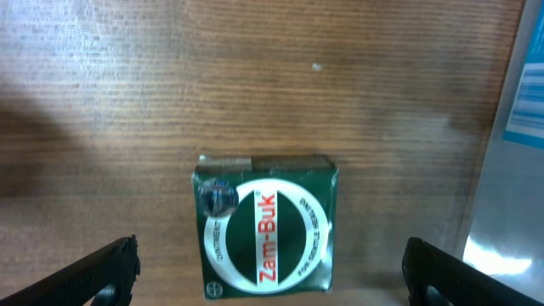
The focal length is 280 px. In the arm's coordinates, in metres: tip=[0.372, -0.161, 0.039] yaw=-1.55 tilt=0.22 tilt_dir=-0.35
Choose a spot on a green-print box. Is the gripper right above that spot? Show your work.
Green-print box: at (265, 195)
Spot straight below the gripper: (265, 215)
Offset right in the picture ≈ -0.001 m
Offset up in the picture ≈ 0.009 m
Picture right, in the arm's axes = (cos(yaw), sin(yaw)) = (cos(-1.55), sin(-1.55)) = (0.021, -1.000)
Picture up, in the arm's axes = (-sin(yaw), cos(yaw)) = (1.000, 0.021)
Move = offset right · picture right + offset up · picture up = -0.001 · (0.021, -1.000) + 0.009 · (1.000, 0.021) = (0.009, 0.001) m
Target = tip + move = (0.372, -0.161) + (0.009, 0.001) = (0.381, -0.160) m
Distance to move = √(0.009² + 0.001²) = 0.009 m
Lined up (within 0.02 m)? 0.009 < 0.02, so yes
